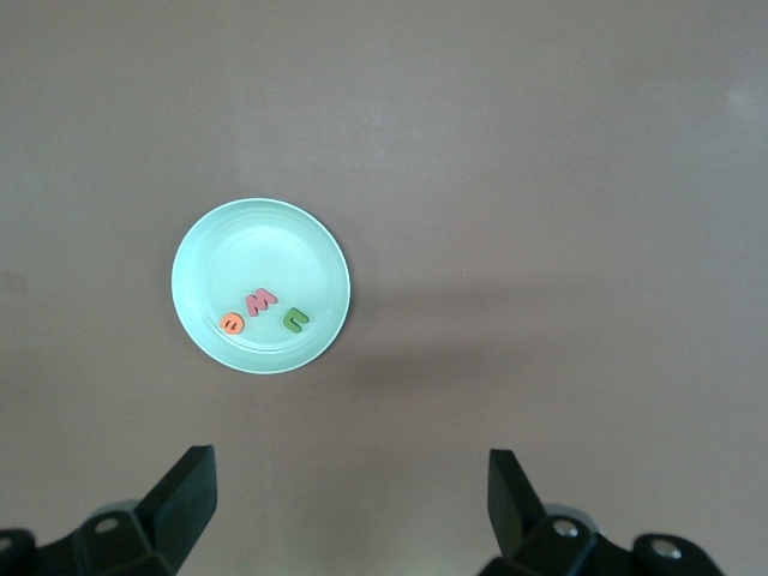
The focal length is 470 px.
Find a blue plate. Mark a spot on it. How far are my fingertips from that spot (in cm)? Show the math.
Where the fingertips would meet: pixel (356, 458), depth ≈ 16.4 cm
Blue plate: pixel (259, 279), depth ≈ 53.4 cm
Forward = object depth − fingertip depth = 53.4 − 16.4 = 37.0 cm
Right of the fingertips ≈ -13.6 cm
Down from the fingertips ≈ -7.2 cm
Total distance = √(forward² + right² + down²) = √(37.0² + (-13.6)² + (-7.2)²) = 40.1 cm
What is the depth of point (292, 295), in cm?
53.7
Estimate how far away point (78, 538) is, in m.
0.10
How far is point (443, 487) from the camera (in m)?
0.58
